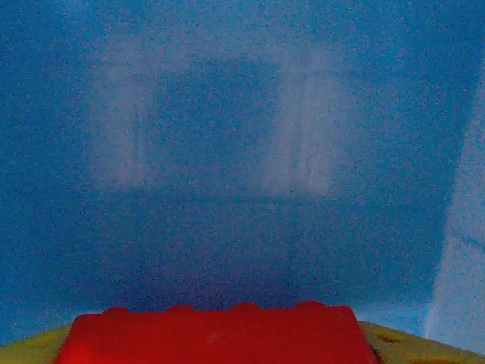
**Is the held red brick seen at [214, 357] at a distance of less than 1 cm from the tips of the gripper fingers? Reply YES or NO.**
NO.

